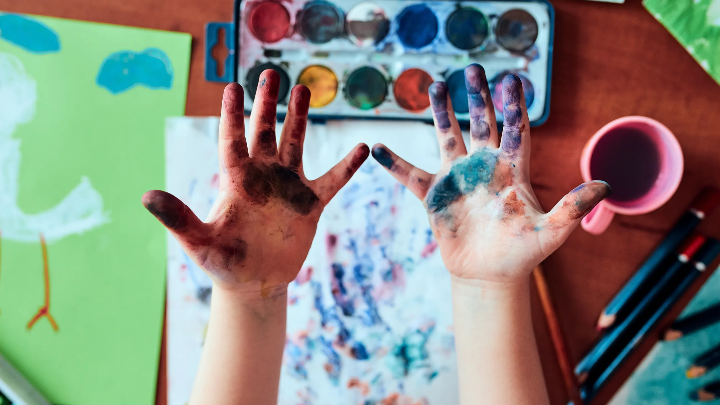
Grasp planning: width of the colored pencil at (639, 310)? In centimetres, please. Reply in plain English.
The real-world width of the colored pencil at (639, 310) is close to 1.1 centimetres.
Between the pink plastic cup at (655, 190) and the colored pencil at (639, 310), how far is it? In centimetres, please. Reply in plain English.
The actual distance between the colored pencil at (639, 310) and the pink plastic cup at (655, 190) is close to 8.4 centimetres.
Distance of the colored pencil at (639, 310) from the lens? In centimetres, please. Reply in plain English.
Relative to the camera, the colored pencil at (639, 310) sits at a depth of 34.8 centimetres.
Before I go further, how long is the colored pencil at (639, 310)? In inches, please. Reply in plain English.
Tip to tip, the colored pencil at (639, 310) measures about 5.2 inches.
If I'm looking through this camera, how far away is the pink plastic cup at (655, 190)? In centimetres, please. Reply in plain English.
The range from the camera to the pink plastic cup at (655, 190) is 33.5 centimetres.
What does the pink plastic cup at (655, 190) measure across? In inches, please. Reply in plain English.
The pink plastic cup at (655, 190) is approximately 2.6 inches in width.
